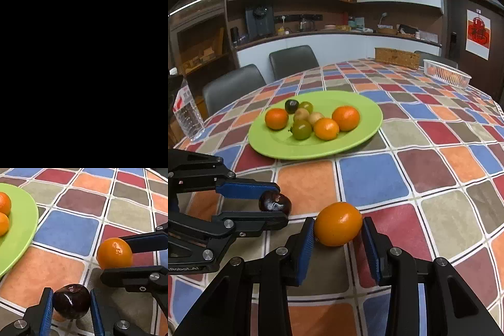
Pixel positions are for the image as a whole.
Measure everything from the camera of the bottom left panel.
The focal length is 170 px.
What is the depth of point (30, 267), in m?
0.167
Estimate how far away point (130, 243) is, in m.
0.156
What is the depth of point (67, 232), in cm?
20.5
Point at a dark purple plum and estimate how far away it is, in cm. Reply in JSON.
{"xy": [71, 305], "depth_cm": 10.8}
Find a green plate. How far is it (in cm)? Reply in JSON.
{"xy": [7, 255], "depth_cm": 15.4}
